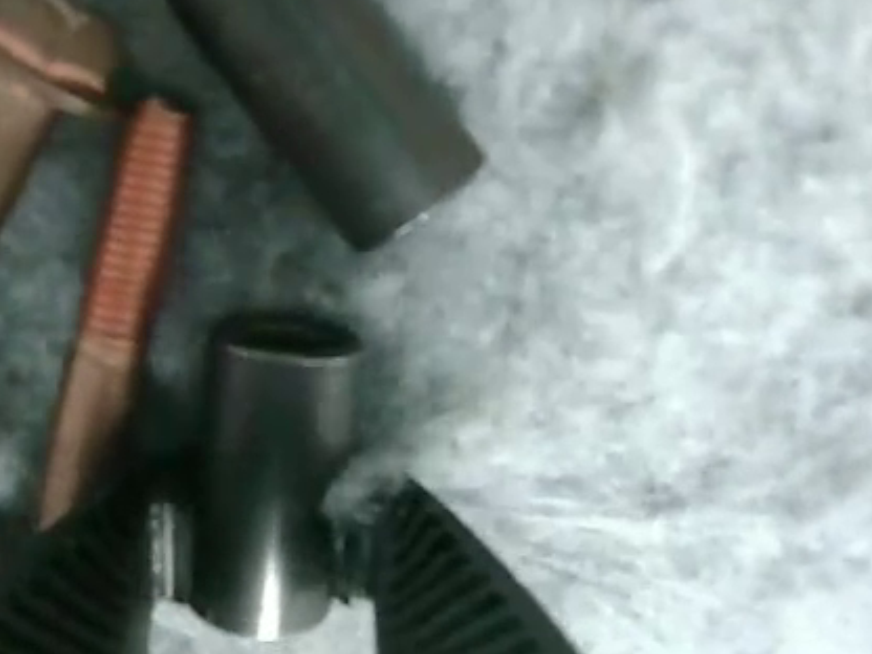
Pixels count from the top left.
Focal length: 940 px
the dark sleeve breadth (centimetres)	1.6
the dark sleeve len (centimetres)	3.8
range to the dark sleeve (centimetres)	10.2
